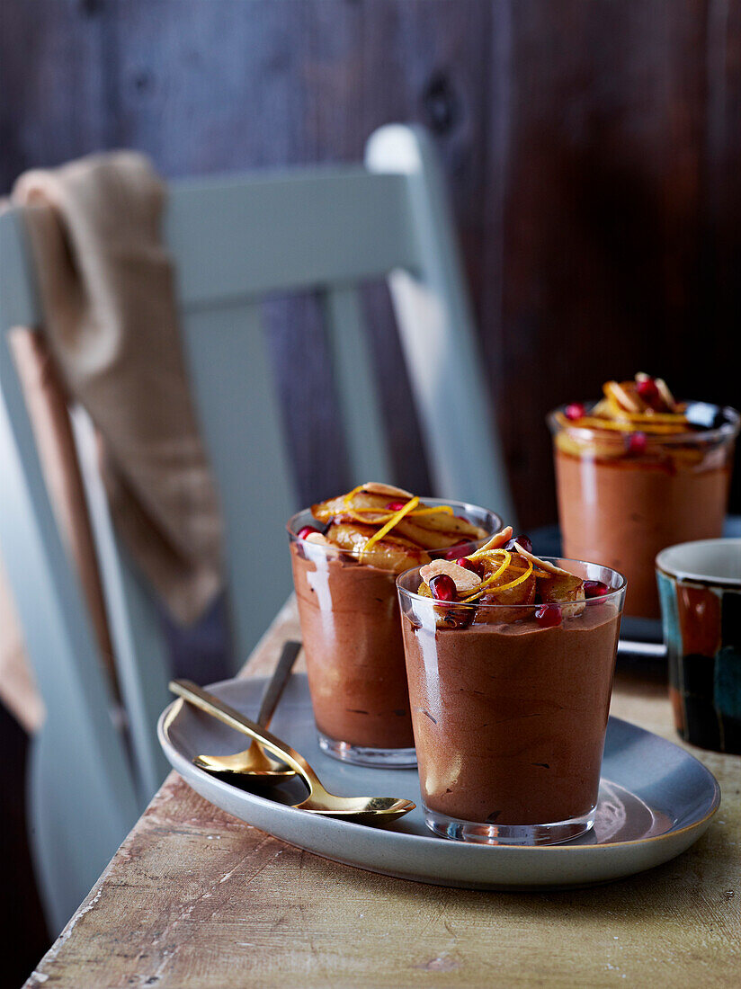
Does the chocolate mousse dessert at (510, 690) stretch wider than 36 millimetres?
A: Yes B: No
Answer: A
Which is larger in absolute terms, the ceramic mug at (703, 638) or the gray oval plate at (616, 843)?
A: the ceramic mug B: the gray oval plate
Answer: B
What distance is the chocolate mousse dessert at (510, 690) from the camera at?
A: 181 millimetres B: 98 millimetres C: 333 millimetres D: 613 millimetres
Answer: D
